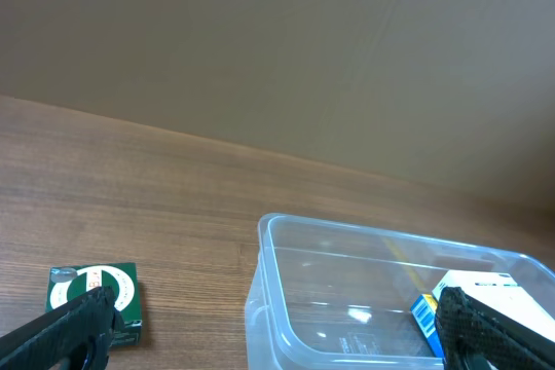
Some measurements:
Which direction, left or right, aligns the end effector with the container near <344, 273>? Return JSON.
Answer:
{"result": "right"}
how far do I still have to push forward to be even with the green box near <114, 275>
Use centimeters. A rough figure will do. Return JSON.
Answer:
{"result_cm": 14}
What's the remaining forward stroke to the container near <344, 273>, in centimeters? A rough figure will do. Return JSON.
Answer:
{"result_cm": 19}
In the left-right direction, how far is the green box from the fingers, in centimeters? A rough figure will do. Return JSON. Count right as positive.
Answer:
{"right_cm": -13}
